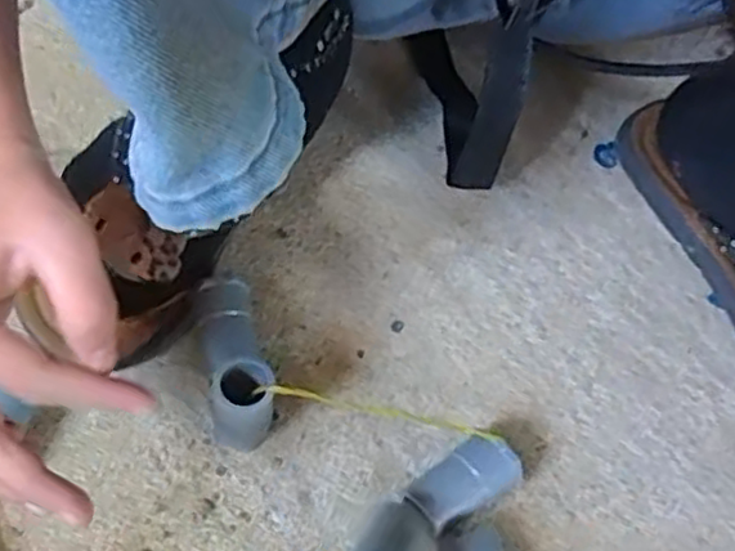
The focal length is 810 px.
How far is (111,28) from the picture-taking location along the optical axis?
185 millimetres

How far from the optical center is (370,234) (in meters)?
0.470

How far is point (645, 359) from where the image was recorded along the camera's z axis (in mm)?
454

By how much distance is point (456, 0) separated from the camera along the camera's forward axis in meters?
0.444

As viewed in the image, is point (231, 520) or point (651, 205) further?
point (651, 205)

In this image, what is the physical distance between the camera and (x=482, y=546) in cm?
37.0

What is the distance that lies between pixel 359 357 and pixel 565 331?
0.377 feet

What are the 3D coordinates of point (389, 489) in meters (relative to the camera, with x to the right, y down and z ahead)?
(0.010, 0.106, 0.393)

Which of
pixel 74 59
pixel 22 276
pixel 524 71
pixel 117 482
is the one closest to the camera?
pixel 22 276

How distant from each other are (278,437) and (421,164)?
196 mm

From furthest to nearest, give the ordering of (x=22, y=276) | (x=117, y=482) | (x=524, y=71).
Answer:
(x=524, y=71)
(x=117, y=482)
(x=22, y=276)

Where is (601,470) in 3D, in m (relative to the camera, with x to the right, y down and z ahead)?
(0.115, 0.099, 0.417)

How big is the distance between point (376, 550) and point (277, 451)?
0.331ft

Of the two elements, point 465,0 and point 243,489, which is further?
point 465,0

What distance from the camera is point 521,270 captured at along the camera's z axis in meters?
0.472

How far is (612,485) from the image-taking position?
0.414 m

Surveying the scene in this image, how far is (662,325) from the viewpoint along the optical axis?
468mm

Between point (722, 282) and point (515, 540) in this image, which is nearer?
point (515, 540)

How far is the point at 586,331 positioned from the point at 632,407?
4.7cm

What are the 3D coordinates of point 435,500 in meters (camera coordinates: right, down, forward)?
(0.030, 0.104, 0.372)

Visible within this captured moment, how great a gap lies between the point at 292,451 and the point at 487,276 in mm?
151

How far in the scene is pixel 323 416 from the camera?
40.7 centimetres

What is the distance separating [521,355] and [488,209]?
0.093m
